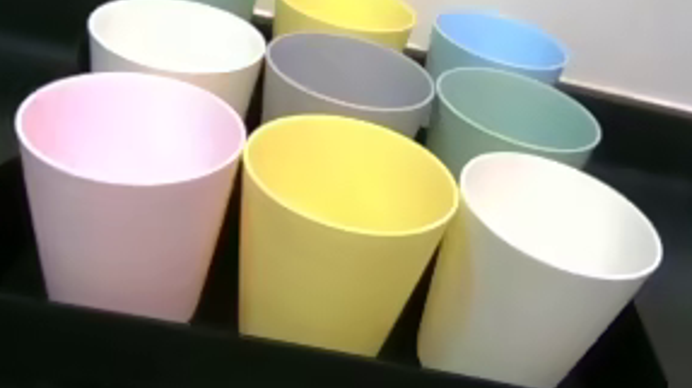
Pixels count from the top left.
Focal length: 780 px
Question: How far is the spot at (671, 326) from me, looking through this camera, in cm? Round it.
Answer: 40 centimetres

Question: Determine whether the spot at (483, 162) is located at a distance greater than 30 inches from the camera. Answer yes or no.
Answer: no

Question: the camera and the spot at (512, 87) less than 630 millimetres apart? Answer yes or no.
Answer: yes

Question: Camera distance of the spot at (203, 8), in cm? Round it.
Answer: 39 centimetres

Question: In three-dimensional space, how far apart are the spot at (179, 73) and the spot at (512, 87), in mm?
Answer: 187 millimetres

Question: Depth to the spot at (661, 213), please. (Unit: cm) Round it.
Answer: 52 centimetres

